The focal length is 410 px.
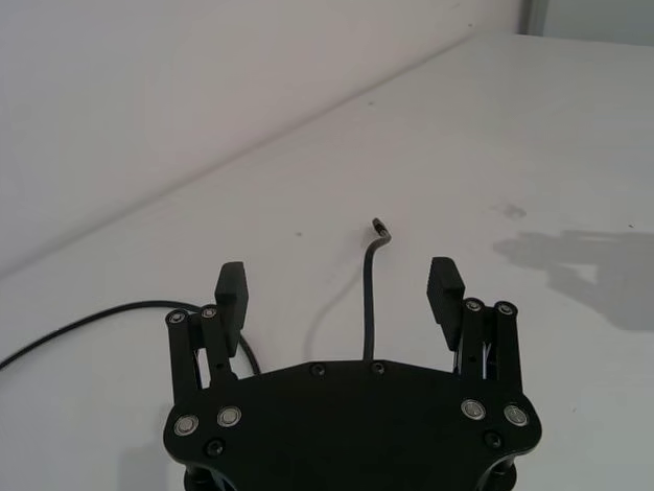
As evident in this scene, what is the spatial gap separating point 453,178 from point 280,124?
23.9 cm

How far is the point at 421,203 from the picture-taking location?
0.423m

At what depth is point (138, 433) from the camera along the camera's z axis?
0.286 meters

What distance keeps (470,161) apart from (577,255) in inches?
7.07

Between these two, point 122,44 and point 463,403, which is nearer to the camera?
point 463,403

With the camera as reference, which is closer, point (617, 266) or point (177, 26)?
point (617, 266)

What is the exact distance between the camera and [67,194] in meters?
0.396

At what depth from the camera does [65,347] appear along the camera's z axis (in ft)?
1.156

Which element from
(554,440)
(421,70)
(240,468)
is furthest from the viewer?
(421,70)

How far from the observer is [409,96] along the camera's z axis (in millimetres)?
647

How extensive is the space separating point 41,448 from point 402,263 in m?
0.305

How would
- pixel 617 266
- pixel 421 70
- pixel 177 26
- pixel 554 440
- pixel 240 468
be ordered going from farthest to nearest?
pixel 421 70, pixel 177 26, pixel 617 266, pixel 554 440, pixel 240 468

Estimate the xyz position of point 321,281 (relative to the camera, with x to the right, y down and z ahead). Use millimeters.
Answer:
(-5, 32, 366)

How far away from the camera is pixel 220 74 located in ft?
1.473

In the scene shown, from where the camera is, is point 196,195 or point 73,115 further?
point 196,195

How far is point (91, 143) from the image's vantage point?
1.270ft

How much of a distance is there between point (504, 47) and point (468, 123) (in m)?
0.318

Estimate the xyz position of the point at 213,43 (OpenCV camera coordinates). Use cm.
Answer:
(-11.9, -21.2, 42.9)

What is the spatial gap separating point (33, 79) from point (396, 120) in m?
0.422

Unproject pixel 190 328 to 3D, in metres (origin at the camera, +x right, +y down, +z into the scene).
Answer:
(-0.048, 0.029, 0.145)

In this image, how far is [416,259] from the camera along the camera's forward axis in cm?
36.0

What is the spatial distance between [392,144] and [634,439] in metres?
0.398

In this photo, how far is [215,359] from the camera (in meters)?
0.132
